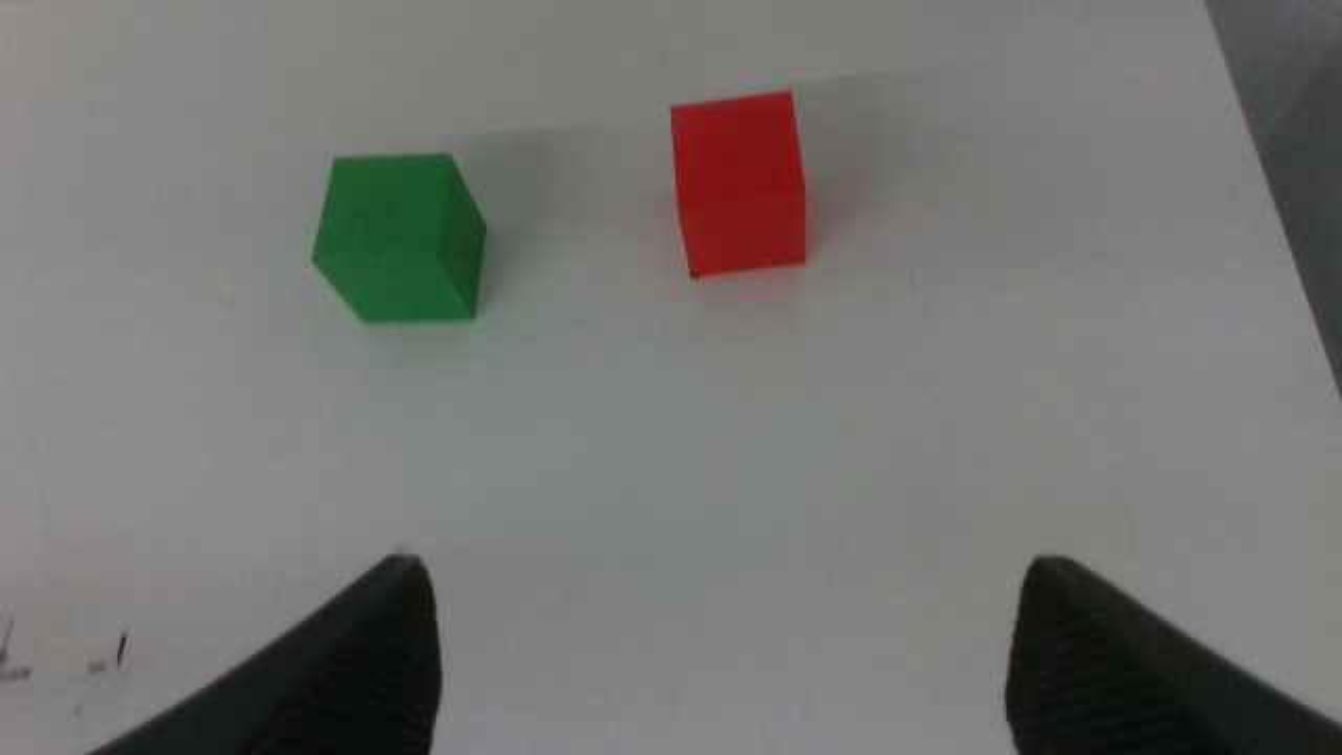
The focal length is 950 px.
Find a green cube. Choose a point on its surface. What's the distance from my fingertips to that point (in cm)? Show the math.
Where the fingertips would meet: at (715, 638), depth ≈ 11.9 cm
Green cube: at (399, 248), depth ≈ 37.5 cm
Ahead = object depth − fingertip depth = 37.5 − 11.9 = 25.6 cm
Right of the fingertips ≈ -10.9 cm
Down from the fingertips ≈ -8.5 cm
Total distance = √(ahead² + right² + down²) = √(25.6² + (-10.9)² + (-8.5)²) = 29.1 cm
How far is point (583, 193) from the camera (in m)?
0.441
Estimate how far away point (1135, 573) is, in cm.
33.5
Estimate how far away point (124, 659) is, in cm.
36.6
